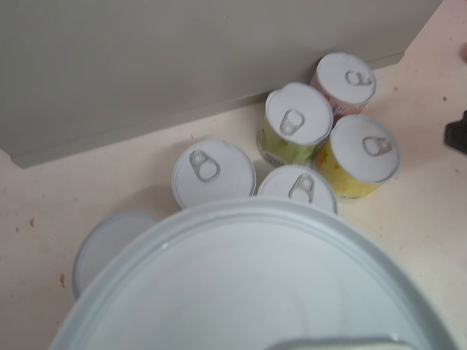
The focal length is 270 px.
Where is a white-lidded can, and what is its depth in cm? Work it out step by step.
Location: (293, 182)
Endpoints: (266, 177), (334, 193)
Apparent size = √((334 - 266)² + (193 - 177)²) = 70 px
Actual size ≈ 6.4 cm
Distance from the camera = focal length × actual size / apparent size = 270 × 6.4 / 70 = 24.7 cm
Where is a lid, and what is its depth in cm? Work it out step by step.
Location: (214, 172)
Endpoints: (172, 178), (252, 163)
Apparent size = √((252 - 172)² + (178 - 163)²) = 81 px
Actual size ≈ 7.3 cm
Distance from the camera = focal length × actual size / apparent size = 270 × 7.3 / 81 = 24.3 cm
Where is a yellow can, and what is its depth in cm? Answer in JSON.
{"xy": [357, 160], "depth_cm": 26.8}
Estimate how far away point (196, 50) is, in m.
0.251
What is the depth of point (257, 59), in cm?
29.5
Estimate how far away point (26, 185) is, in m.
0.275
